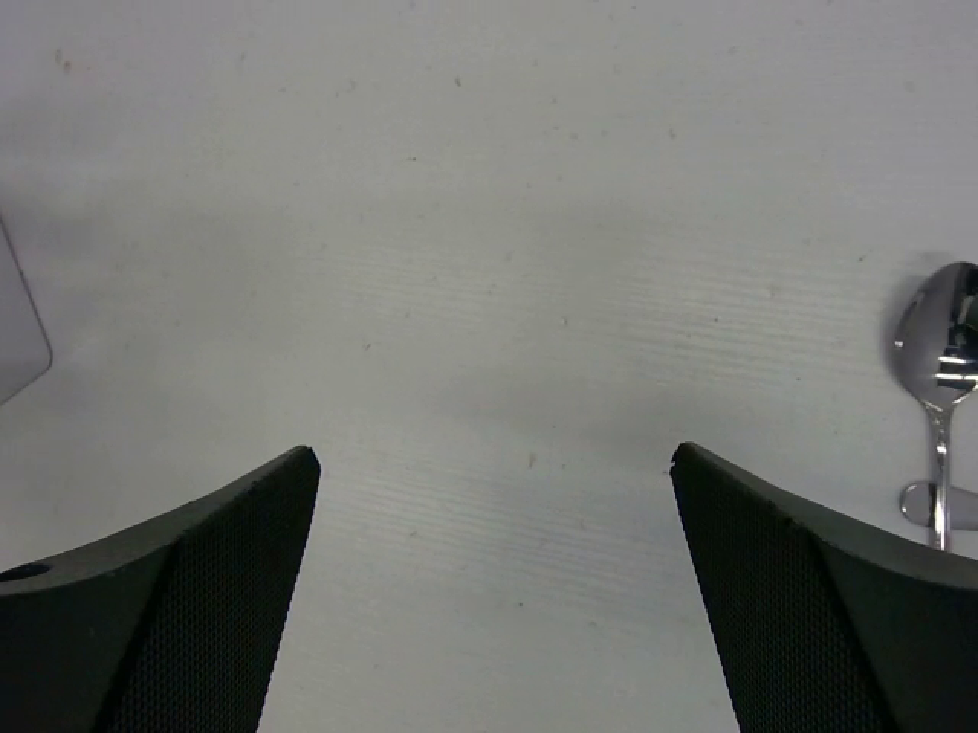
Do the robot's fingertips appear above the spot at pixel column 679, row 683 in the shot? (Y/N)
Y
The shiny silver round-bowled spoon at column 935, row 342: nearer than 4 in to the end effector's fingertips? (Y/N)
N
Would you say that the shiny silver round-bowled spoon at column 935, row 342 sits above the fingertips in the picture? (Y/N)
Y
